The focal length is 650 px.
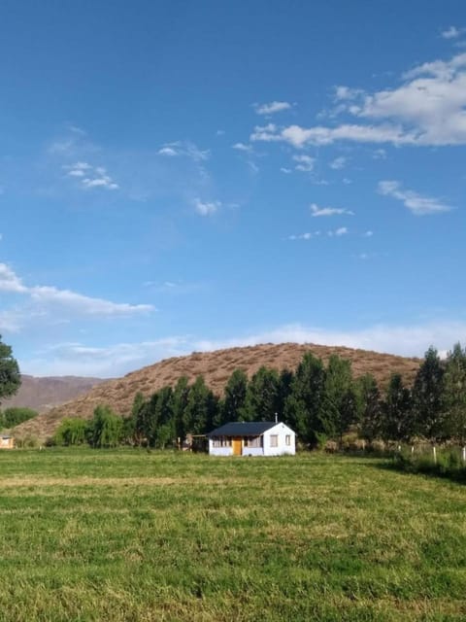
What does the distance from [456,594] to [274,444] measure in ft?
173

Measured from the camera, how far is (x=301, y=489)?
24125mm

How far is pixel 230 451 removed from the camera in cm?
6256

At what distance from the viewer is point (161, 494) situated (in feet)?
73.3

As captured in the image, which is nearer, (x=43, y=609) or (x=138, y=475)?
(x=43, y=609)

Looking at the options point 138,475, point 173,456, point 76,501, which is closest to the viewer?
point 76,501

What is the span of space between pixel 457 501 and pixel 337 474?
12.5 metres

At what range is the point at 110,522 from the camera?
15.5 m

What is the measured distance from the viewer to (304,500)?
2016 cm

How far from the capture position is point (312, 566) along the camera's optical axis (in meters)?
10.3

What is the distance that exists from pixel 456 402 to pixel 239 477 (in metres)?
26.8

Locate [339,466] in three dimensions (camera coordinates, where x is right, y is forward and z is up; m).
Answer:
(6.46, 39.59, -9.41)

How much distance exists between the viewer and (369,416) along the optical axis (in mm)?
60594

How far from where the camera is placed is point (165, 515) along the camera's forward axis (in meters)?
16.6

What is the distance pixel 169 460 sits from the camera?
4925cm

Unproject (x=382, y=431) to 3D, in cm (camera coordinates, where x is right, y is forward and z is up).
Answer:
(1358, 5900, -1086)

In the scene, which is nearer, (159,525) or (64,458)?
(159,525)

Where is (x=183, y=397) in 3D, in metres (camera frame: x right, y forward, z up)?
(-5.79, 75.50, -9.95)

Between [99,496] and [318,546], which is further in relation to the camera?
[99,496]

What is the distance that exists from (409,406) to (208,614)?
51844 mm

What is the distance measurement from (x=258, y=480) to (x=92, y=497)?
9223 mm

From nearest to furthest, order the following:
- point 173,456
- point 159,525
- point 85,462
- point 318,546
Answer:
point 318,546 → point 159,525 → point 85,462 → point 173,456

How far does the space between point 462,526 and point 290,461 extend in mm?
33124
